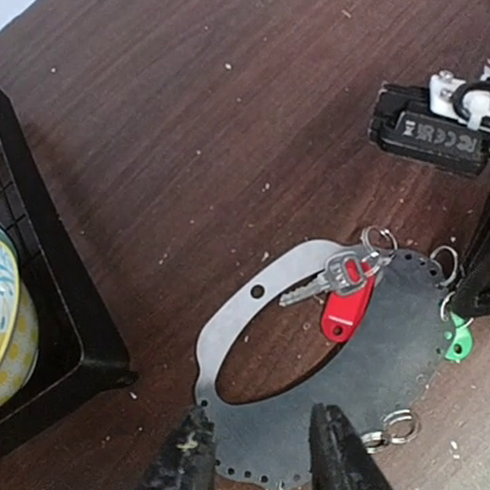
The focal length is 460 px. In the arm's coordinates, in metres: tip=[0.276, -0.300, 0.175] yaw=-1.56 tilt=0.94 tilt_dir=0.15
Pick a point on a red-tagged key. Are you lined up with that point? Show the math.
Red-tagged key: pixel (343, 311)
Going straight down, the gripper lands at: (317, 417)
Gap right in the picture: about 0.018 m
Gap up in the picture: about 0.060 m
Picture right, in the arm's axes = (cos(yaw), sin(yaw)) = (cos(-1.56), sin(-1.56)) = (0.011, -1.000)
Picture up, in the arm's axes = (-sin(yaw), cos(yaw)) = (1.000, 0.011)
Move = gap right * picture right + gap up * picture up = 0.018 * (0.011, -1.000) + 0.060 * (1.000, 0.011) = (0.060, -0.017) m
Target = tip + move = (0.276, -0.300) + (0.060, -0.017) = (0.336, -0.317) m
Length of the move = sqrt(0.060^2 + (-0.017)^2) = 0.062 m
Lined up (within 0.02 m)? 0.062 >= 0.02, so no
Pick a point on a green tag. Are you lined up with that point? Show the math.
Green tag: pixel (460, 346)
Going straight down, the gripper lands at: (317, 417)
Gap right in the picture: about 0.084 m
Gap up in the picture: about 0.034 m
Picture right, in the arm's axes = (cos(yaw), sin(yaw)) = (cos(-1.56), sin(-1.56)) = (0.011, -1.000)
Picture up, in the arm's axes = (-sin(yaw), cos(yaw)) = (1.000, 0.011)
Move = gap right * picture right + gap up * picture up = 0.084 * (0.011, -1.000) + 0.034 * (1.000, 0.011) = (0.035, -0.084) m
Target = tip + move = (0.276, -0.300) + (0.035, -0.084) = (0.311, -0.384) m
Length of the move = sqrt(0.035^2 + (-0.084)^2) = 0.091 m
Lined up (within 0.02 m)? 0.091 >= 0.02, so no
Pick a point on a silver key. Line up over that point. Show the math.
Silver key: pixel (334, 278)
Going straight down, the gripper lands at: (317, 417)
Gap right in the picture: about 0.013 m
Gap up in the picture: about 0.080 m
Picture right, in the arm's axes = (cos(yaw), sin(yaw)) = (cos(-1.56), sin(-1.56)) = (0.011, -1.000)
Picture up, in the arm's axes = (-sin(yaw), cos(yaw)) = (1.000, 0.011)
Move = gap right * picture right + gap up * picture up = 0.013 * (0.011, -1.000) + 0.080 * (1.000, 0.011) = (0.080, -0.012) m
Target = tip + move = (0.276, -0.300) + (0.080, -0.012) = (0.356, -0.312) m
Length of the move = sqrt(0.080^2 + (-0.012)^2) = 0.081 m
Lined up before the move (within 0.02 m)? 0.081 >= 0.02, so no
